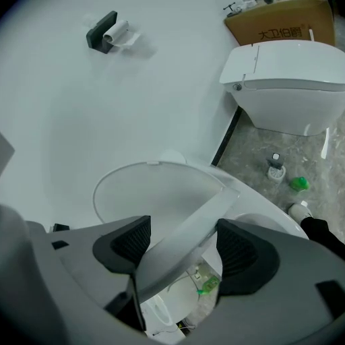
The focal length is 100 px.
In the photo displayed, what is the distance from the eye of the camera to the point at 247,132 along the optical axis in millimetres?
677

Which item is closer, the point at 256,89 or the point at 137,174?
the point at 137,174

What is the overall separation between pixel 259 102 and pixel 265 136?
32.3 cm

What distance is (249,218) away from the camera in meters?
0.28

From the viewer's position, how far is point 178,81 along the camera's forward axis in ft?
1.40

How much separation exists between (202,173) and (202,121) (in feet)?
1.51

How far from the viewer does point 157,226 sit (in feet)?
1.08

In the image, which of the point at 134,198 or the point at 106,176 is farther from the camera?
the point at 134,198

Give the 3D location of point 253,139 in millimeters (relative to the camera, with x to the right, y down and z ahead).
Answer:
(620, -252, 633)

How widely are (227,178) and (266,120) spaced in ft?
1.76

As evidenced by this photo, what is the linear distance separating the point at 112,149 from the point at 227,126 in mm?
818

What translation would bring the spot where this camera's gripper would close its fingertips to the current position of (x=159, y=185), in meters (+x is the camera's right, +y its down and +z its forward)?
(-0.038, -0.014, 0.170)

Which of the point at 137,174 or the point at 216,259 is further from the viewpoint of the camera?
the point at 216,259

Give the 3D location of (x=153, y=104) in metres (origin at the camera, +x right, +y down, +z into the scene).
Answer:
(-0.095, -0.329, 0.441)

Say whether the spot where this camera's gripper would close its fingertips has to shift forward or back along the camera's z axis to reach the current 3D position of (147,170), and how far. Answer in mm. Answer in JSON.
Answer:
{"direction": "forward", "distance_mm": 144}

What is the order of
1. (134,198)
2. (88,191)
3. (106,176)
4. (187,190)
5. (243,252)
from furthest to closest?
(88,191) → (187,190) → (134,198) → (106,176) → (243,252)

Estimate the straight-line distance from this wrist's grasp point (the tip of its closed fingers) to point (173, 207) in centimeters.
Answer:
22.3

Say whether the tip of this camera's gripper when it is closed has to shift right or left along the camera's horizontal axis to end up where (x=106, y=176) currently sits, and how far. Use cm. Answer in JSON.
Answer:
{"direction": "left", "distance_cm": 16.3}

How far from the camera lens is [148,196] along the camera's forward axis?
28.1 centimetres

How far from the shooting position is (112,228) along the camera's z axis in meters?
0.06

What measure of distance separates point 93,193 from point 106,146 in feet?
0.93

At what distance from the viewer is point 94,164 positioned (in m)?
0.43

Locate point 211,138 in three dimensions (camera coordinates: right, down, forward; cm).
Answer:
(28.1, -24.9, 68.9)

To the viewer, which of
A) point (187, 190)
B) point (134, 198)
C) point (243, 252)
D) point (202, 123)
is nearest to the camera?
point (243, 252)

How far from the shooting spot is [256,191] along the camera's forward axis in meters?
0.56

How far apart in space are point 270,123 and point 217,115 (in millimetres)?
375

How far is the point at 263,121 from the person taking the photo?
48.3 centimetres
